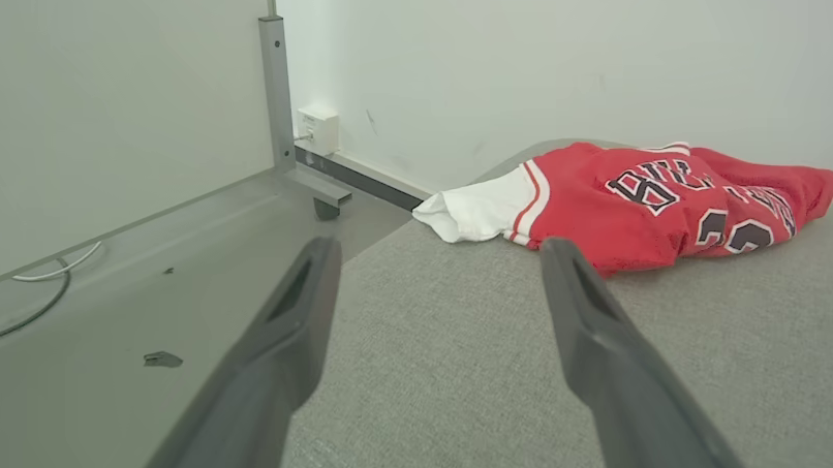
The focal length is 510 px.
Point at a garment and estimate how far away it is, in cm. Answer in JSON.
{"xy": [651, 207], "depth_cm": 32.5}
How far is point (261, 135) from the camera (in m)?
0.996
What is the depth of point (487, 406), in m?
0.263
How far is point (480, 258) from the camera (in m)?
0.368
